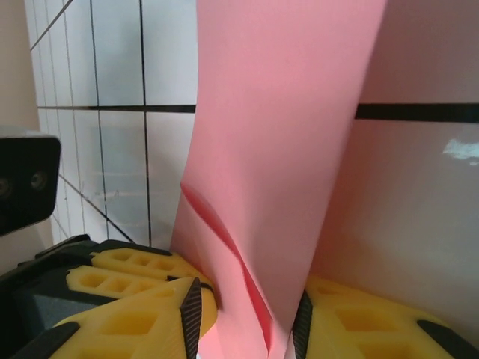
**Question:** how far r the fingers from the loosely doubled paper at (277, 134)
**Answer:** 5.0 cm from the fingertips.

